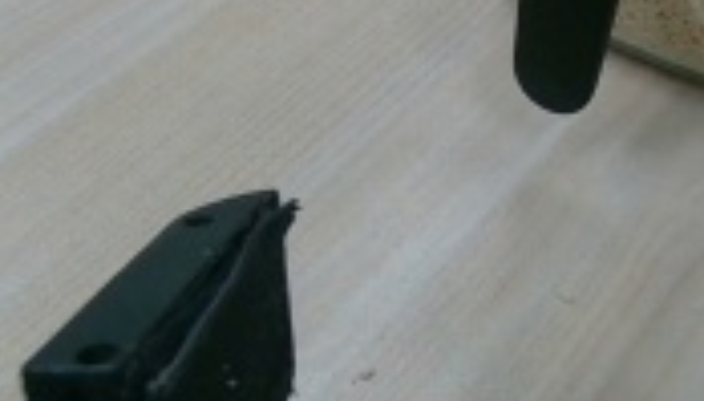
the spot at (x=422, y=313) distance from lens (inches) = 5.9
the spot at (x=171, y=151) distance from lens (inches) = 7.0
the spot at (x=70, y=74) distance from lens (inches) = 7.6
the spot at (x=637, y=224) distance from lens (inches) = 6.1
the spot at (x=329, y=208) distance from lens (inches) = 6.5
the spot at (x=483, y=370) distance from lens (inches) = 5.6
